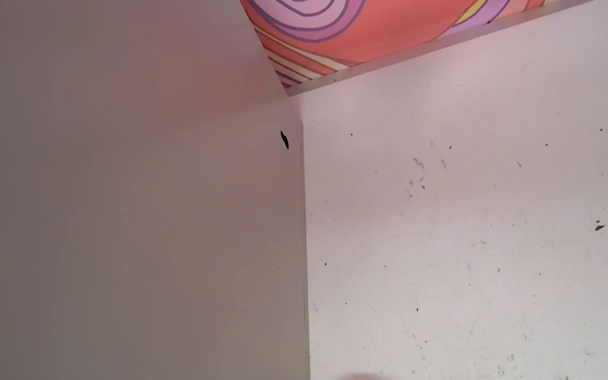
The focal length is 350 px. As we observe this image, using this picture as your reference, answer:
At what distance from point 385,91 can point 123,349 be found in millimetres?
431

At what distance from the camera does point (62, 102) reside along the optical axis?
0.145 meters

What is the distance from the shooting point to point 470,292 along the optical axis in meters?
0.332

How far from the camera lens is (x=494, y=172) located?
38.1 centimetres

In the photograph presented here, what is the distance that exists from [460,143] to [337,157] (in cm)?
14.6

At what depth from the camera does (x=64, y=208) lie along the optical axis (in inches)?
5.28

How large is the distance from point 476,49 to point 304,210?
288mm

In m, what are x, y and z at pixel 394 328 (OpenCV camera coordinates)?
(0.091, 0.132, 0.341)

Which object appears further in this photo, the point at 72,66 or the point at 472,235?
the point at 472,235

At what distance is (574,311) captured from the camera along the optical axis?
0.977ft

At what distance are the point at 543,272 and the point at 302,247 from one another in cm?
23.9

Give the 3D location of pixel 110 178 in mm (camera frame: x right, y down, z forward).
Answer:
(-88, -4, 159)

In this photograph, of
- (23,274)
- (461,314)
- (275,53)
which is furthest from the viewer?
(275,53)

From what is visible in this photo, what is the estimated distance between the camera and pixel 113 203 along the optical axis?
0.517ft

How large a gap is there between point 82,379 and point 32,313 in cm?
3.1

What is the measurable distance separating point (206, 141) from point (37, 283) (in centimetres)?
14.6

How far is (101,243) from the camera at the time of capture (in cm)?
14.6

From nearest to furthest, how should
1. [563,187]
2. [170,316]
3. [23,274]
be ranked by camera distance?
[23,274], [170,316], [563,187]

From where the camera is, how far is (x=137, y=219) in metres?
0.169

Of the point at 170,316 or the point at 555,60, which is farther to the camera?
the point at 555,60

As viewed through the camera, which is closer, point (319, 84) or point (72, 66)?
point (72, 66)

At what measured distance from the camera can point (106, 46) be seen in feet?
0.579

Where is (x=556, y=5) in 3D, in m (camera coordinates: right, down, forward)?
(0.311, -0.208, 0.463)
